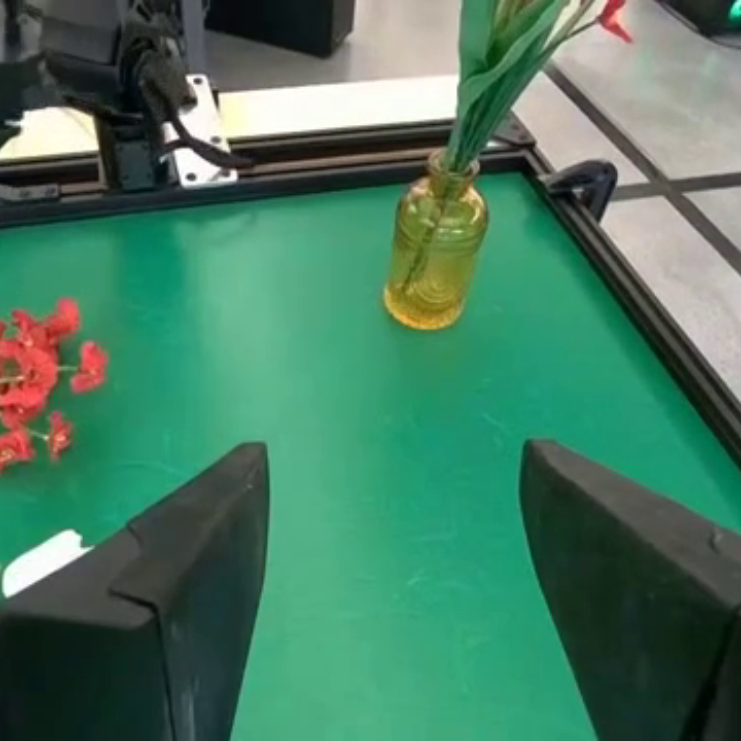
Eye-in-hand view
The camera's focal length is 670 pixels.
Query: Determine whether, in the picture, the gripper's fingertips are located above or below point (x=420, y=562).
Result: above
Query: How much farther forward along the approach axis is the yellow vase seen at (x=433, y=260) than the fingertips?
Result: around 37.4 centimetres
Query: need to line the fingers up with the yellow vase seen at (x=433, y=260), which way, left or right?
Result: right
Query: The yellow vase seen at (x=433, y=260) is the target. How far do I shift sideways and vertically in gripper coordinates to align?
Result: 6.7 centimetres right; 4.0 centimetres down
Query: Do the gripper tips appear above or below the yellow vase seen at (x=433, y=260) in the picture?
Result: below
